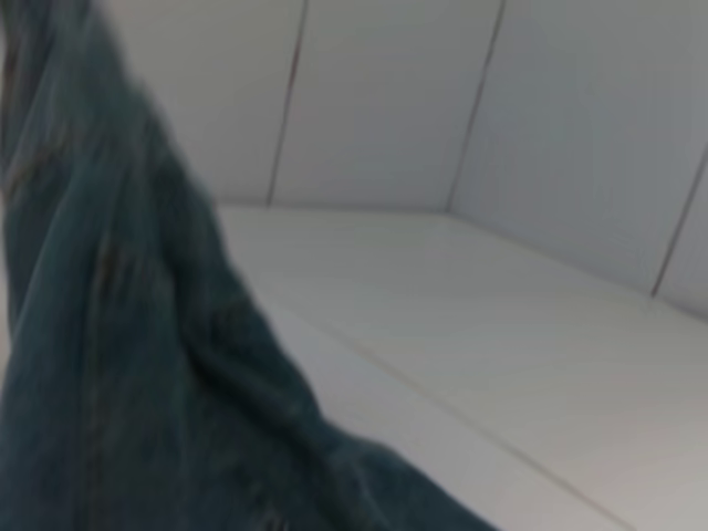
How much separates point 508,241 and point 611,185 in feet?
0.63

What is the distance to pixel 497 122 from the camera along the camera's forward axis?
1026 millimetres

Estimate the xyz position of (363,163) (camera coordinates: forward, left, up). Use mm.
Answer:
(969, -3, 151)

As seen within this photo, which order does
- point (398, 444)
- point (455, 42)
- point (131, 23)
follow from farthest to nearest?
point (455, 42)
point (131, 23)
point (398, 444)

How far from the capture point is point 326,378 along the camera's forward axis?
47.7cm

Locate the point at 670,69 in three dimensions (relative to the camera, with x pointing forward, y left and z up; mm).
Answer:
(856, -392, 251)

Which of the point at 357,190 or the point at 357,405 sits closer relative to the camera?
the point at 357,405

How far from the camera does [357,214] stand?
40.08 inches

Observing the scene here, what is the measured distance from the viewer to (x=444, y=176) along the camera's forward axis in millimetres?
1065

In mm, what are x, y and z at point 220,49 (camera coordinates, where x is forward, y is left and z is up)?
(785, 164, 254)

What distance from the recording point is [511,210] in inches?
40.41

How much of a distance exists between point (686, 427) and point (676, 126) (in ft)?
1.52

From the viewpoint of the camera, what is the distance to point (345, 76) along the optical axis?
0.89 m

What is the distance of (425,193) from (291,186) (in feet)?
0.80

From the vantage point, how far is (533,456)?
1.406 feet

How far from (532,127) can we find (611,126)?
0.12 metres

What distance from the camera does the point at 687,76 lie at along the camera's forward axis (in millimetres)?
844

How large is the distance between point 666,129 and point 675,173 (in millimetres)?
57

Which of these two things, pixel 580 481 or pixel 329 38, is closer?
pixel 580 481

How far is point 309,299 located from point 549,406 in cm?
23.3

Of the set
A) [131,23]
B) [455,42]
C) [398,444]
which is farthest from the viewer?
[455,42]

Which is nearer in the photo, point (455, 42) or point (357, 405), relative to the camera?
point (357, 405)

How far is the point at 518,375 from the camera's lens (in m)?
0.56
